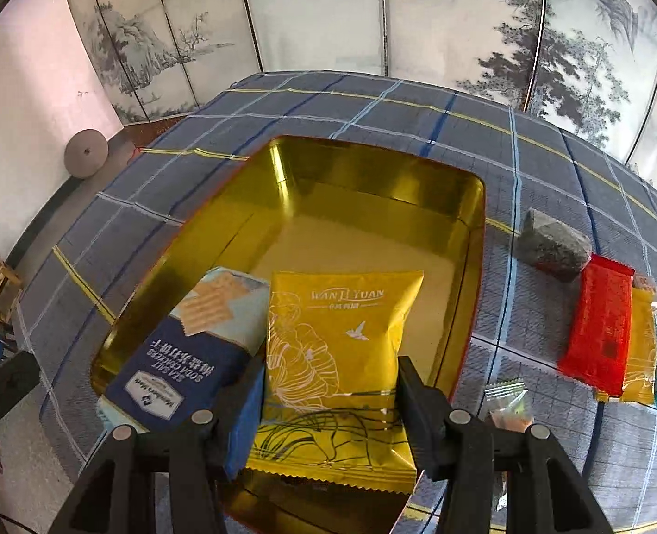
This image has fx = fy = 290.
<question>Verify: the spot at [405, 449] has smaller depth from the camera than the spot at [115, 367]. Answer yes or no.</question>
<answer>yes</answer>
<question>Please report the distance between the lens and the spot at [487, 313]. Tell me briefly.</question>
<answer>In this image, the depth of the spot at [487, 313] is roughly 16.7 cm.</answer>
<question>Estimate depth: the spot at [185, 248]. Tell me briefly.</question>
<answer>The spot at [185, 248] has a depth from the camera of 17.4 cm.</answer>
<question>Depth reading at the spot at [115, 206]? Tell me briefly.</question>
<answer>The camera is separated from the spot at [115, 206] by 29.4 cm.</answer>
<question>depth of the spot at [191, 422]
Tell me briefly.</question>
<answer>From the lens, the spot at [191, 422] is about 6.7 cm away.</answer>
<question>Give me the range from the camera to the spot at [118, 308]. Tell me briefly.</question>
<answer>The distance between the lens and the spot at [118, 308] is 19.7 cm.</answer>
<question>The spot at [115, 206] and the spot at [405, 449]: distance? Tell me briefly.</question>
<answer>A string stretched from the spot at [115, 206] to the spot at [405, 449] would measure 40.3 cm.</answer>
